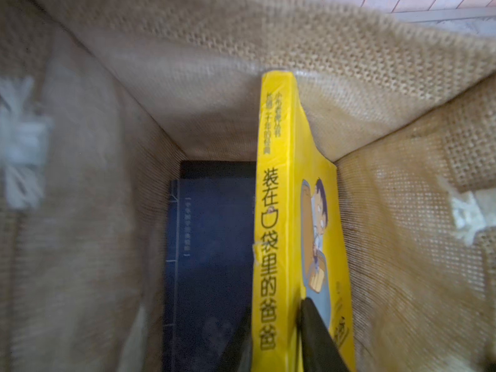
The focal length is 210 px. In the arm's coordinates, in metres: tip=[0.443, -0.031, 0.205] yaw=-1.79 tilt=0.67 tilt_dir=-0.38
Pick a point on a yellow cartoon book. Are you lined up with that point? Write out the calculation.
Yellow cartoon book: at (300, 264)
Spot straight below the gripper: (280, 307)
Gap right in the picture: about 0.006 m
Gap up in the picture: about 0.020 m
Picture right, in the arm's axes = (cos(yaw), sin(yaw)) = (cos(-1.79), sin(-1.79)) = (-0.217, -0.976)
Picture up, in the arm's axes = (-sin(yaw), cos(yaw)) = (0.976, -0.217)
Move = gap right * picture right + gap up * picture up = 0.006 * (-0.217, -0.976) + 0.020 * (0.976, -0.217) = (0.018, -0.010) m
New position = tip + move = (0.443, -0.031) + (0.018, -0.010) = (0.461, -0.041) m
Distance to move = sqrt(0.018^2 + (-0.010)^2) = 0.021 m
Lined up (within 0.02 m)? 0.021 >= 0.02, so no
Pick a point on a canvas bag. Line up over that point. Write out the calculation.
Canvas bag: at (423, 103)
Spot straight below the gripper: (280, 307)
Gap right in the picture: about 0.059 m
Gap up in the picture: about 0.082 m
Picture right, in the arm's axes = (cos(yaw), sin(yaw)) = (cos(-1.79), sin(-1.79)) = (-0.217, -0.976)
Picture up, in the arm's axes = (-sin(yaw), cos(yaw)) = (0.976, -0.217)
Move = gap right * picture right + gap up * picture up = 0.059 * (-0.217, -0.976) + 0.082 * (0.976, -0.217) = (0.067, -0.075) m
New position = tip + move = (0.443, -0.031) + (0.067, -0.075) = (0.510, -0.106) m
Distance to move = sqrt(0.067^2 + (-0.075)^2) = 0.101 m
Lined up before the move (within 0.02 m)? 0.101 >= 0.02, so no
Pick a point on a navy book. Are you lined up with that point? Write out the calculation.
Navy book: at (211, 196)
Spot straight below the gripper: (280, 307)
Gap right in the picture: about -0.051 m
Gap up in the picture: about 0.060 m
Picture right, in the arm's axes = (cos(yaw), sin(yaw)) = (cos(-1.79), sin(-1.79)) = (-0.217, -0.976)
Picture up, in the arm's axes = (-sin(yaw), cos(yaw)) = (0.976, -0.217)
Move = gap right * picture right + gap up * picture up = -0.051 * (-0.217, -0.976) + 0.060 * (0.976, -0.217) = (0.070, 0.037) m
New position = tip + move = (0.443, -0.031) + (0.070, 0.037) = (0.513, 0.006) m
Distance to move = sqrt(0.070^2 + 0.037^2) = 0.079 m
Lined up (within 0.02 m)? 0.079 >= 0.02, so no
